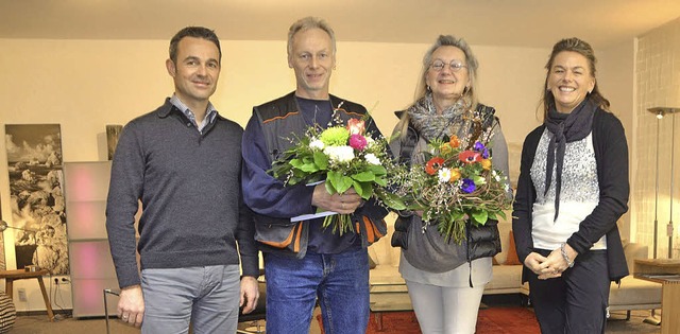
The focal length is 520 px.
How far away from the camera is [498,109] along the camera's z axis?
662 centimetres

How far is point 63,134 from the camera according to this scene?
6.03 m

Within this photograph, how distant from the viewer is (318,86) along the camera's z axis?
1.98m

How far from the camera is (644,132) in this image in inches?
241

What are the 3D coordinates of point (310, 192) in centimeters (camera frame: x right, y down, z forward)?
(-10, 9, 181)

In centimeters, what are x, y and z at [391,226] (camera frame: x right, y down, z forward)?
(60, 70, 605)

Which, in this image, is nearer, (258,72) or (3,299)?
(3,299)

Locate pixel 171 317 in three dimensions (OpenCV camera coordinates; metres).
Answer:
(-0.63, 0.56, 1.93)

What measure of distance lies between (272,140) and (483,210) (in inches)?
32.1

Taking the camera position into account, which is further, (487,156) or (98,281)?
(98,281)

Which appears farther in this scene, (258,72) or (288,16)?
(258,72)

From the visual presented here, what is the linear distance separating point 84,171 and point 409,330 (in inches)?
152

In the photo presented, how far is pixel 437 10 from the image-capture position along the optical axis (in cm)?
503

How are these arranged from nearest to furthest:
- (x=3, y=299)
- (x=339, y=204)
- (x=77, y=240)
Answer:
1. (x=339, y=204)
2. (x=3, y=299)
3. (x=77, y=240)

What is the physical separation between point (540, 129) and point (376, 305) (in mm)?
2456

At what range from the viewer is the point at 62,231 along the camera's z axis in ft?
19.6

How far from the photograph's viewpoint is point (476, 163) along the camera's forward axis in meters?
1.85

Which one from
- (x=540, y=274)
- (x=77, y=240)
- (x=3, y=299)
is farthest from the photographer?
(x=77, y=240)

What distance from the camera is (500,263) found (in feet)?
18.9

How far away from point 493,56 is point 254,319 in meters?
4.51

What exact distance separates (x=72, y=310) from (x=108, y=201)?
15.2ft

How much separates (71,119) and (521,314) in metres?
5.47

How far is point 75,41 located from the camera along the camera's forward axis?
236 inches
